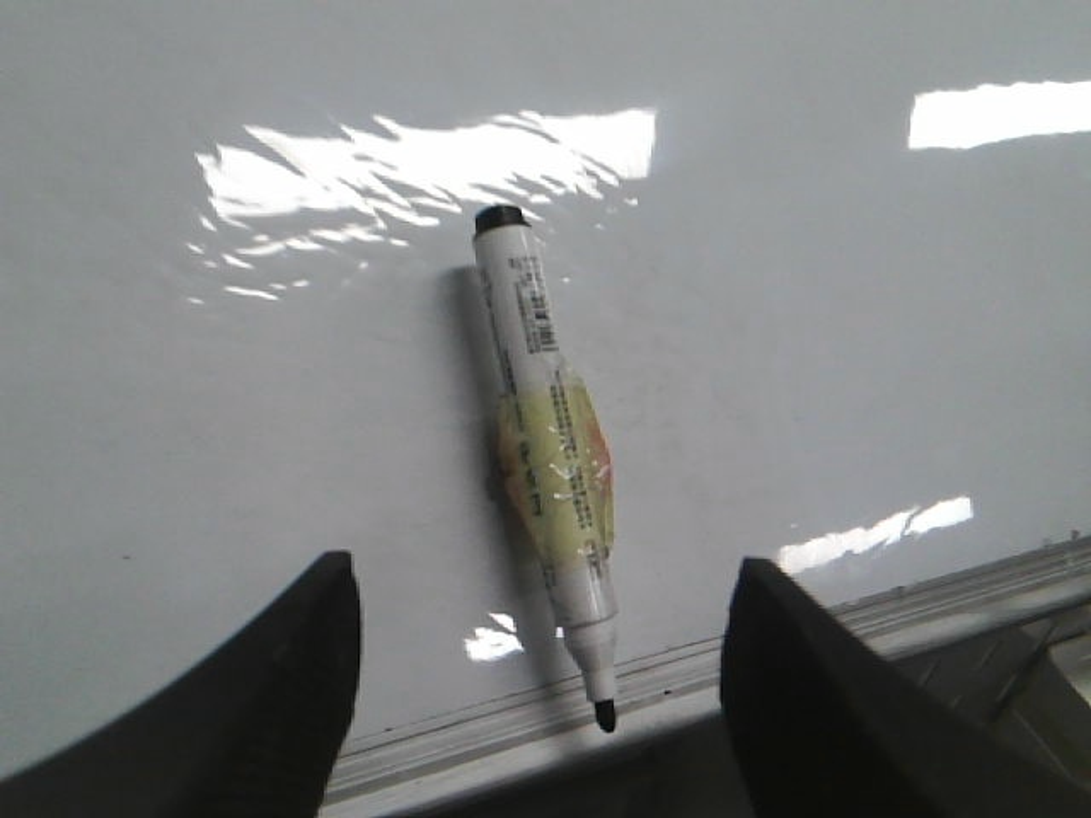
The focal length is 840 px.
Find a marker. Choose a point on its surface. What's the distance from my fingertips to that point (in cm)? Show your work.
Where the fingertips would meet: at (543, 614), depth ≈ 11.6 cm
Marker: at (546, 460), depth ≈ 20.3 cm
Ahead = object depth − fingertip depth = 20.3 − 11.6 = 8.7 cm
Right of the fingertips ≈ 0.0 cm
Down from the fingertips ≈ -1.2 cm
Distance = √(ahead² + right² + down²) = √(8.7² + 0.0² + (-1.2)²) = 8.8 cm
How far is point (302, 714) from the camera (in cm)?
8.9
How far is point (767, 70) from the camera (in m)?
0.263
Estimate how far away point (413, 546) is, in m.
0.203
